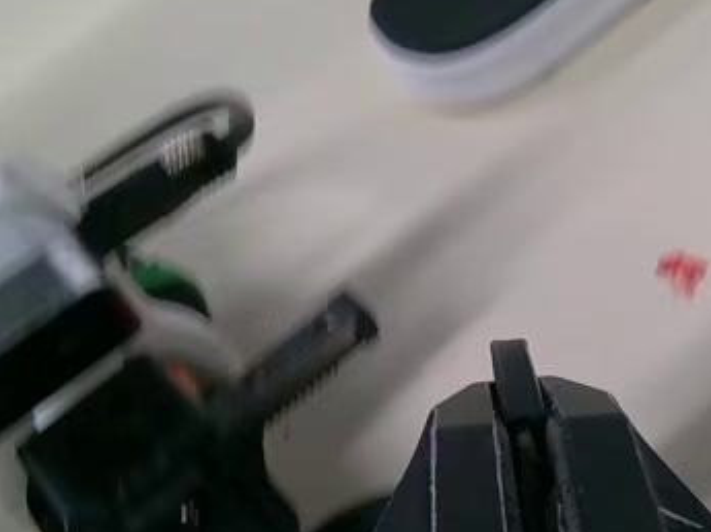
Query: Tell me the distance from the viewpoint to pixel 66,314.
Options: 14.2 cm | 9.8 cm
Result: 14.2 cm
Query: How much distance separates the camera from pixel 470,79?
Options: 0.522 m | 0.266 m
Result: 0.266 m
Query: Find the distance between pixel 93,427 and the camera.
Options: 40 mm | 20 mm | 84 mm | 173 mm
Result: 173 mm
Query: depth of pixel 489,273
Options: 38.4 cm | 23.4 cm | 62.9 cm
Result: 23.4 cm
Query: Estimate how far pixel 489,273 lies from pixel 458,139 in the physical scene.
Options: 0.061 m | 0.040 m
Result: 0.061 m
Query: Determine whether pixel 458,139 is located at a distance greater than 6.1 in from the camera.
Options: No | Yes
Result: Yes
